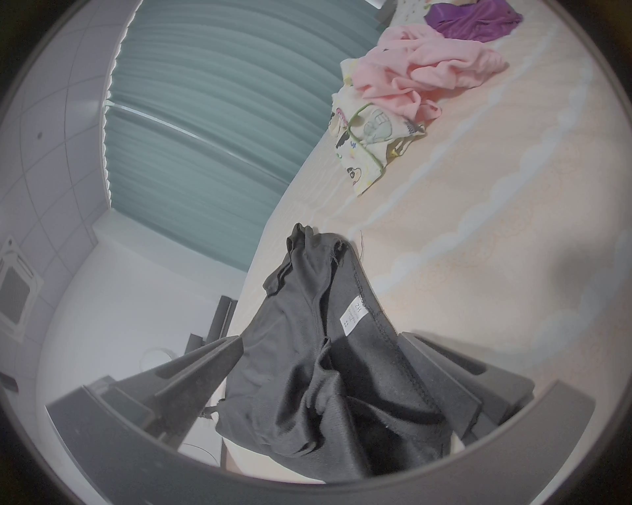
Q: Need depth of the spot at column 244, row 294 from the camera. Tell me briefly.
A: From where the picture was taken, the spot at column 244, row 294 is about 31.9in away.
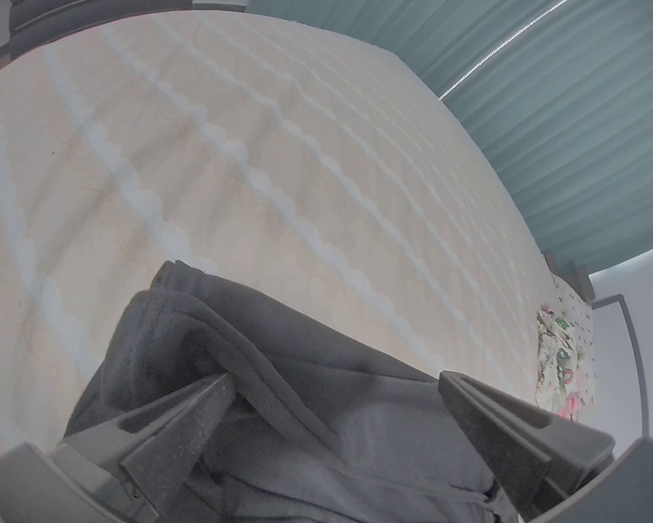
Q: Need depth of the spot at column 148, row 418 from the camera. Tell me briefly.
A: From where the picture was taken, the spot at column 148, row 418 is about 1.9in away.
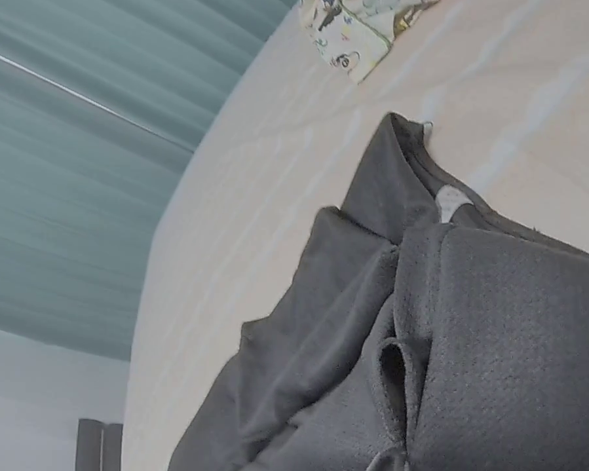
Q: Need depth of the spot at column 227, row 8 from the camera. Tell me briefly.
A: From where the picture was taken, the spot at column 227, row 8 is about 54.5in away.
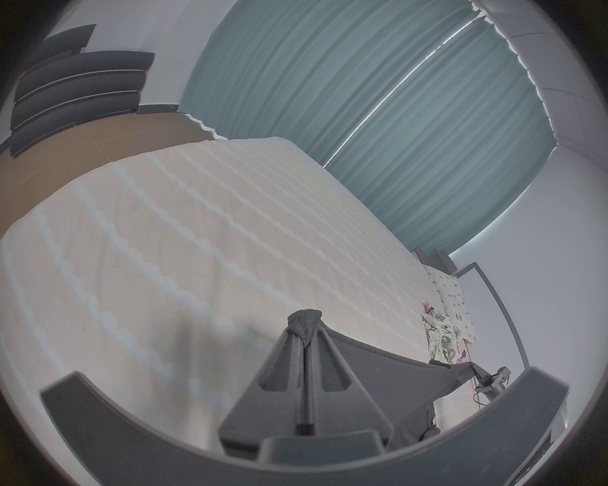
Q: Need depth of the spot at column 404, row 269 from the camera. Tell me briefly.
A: From where the picture was taken, the spot at column 404, row 269 is about 31.6in away.
